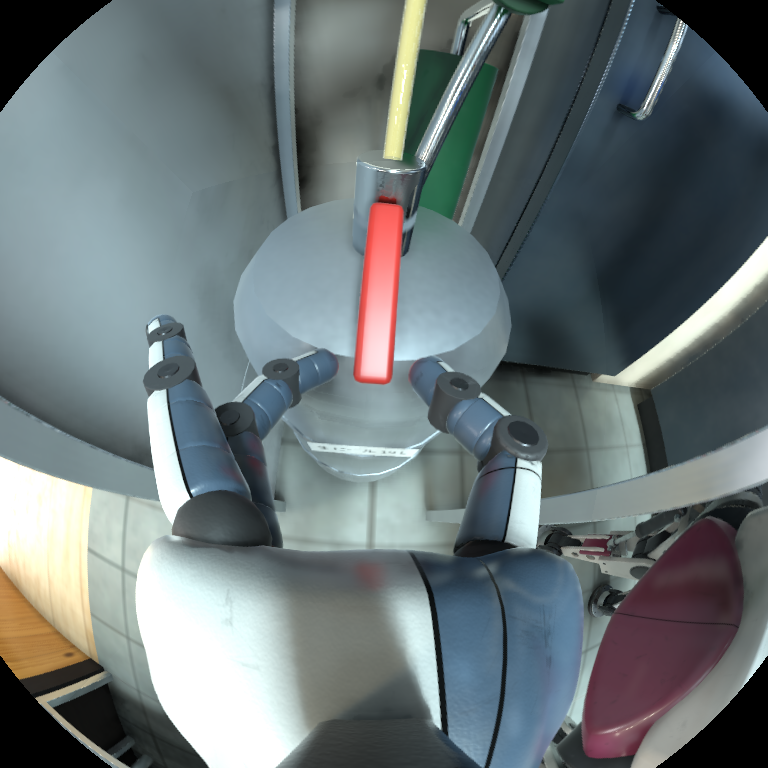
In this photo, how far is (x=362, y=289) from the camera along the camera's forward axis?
0.140 metres

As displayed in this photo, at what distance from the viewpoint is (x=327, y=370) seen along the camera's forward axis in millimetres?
124

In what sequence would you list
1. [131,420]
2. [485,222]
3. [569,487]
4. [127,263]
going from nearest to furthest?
[127,263] → [131,420] → [485,222] → [569,487]

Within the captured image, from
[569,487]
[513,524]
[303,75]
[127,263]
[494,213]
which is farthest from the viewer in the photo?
[569,487]

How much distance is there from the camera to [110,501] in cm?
43.4

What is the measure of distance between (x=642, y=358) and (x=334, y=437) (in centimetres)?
89.4

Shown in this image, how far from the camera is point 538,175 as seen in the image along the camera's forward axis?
0.254 metres

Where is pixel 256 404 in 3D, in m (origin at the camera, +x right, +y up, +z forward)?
(-0.045, -0.007, 0.093)

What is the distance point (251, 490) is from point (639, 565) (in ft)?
1.870

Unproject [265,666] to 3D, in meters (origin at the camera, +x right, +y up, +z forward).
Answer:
(-0.012, -0.029, 0.017)

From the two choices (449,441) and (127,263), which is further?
(449,441)

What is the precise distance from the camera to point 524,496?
69mm

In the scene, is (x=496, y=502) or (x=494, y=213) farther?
(x=494, y=213)

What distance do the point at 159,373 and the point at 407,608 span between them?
0.265ft

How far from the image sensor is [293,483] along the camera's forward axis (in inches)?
21.21

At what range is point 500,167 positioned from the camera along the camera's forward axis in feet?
1.152

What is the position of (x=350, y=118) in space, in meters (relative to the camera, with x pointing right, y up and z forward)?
(-0.050, 0.398, 0.290)

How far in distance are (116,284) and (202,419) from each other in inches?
6.27

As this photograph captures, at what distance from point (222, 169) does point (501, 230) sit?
0.393 m

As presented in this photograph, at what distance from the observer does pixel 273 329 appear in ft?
0.560

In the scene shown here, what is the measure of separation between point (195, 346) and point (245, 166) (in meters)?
0.224

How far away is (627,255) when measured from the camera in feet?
0.938

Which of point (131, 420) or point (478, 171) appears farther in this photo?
point (478, 171)
